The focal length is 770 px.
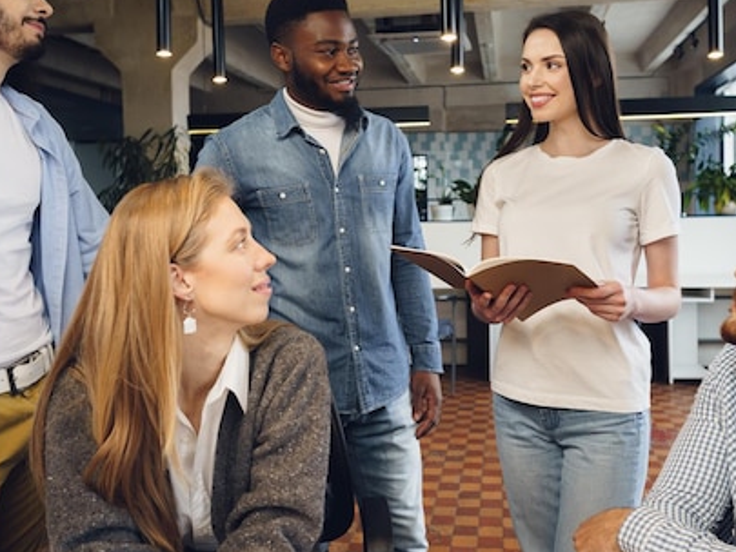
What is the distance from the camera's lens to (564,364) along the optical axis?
1.60m

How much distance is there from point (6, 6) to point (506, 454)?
140 cm

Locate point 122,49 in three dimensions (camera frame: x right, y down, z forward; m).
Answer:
(-1.95, -1.81, 6.16)

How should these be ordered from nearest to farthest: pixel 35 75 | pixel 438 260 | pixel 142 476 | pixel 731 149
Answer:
pixel 142 476
pixel 438 260
pixel 35 75
pixel 731 149

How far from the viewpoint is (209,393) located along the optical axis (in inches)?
52.6

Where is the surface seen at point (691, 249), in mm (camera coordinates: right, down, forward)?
(2459, -200, 5745)

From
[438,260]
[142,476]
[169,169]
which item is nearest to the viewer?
[142,476]

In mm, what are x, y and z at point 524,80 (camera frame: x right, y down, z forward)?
(350, -438, 1693)

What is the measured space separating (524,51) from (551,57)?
0.08 meters

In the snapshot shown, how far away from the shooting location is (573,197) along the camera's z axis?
1.63m

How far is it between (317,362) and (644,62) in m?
10.4

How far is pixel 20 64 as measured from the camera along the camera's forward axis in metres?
1.75

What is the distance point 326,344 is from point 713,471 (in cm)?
92

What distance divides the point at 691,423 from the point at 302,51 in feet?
4.02

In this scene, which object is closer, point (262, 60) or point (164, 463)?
point (164, 463)

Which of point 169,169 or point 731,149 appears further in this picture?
point 731,149

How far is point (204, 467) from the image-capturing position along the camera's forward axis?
1.35 meters

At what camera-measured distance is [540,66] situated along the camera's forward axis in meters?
1.64

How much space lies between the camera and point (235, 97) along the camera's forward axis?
1185cm

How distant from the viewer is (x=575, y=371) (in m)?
1.59

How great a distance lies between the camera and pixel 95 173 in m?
13.0

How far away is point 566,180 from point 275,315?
761 mm
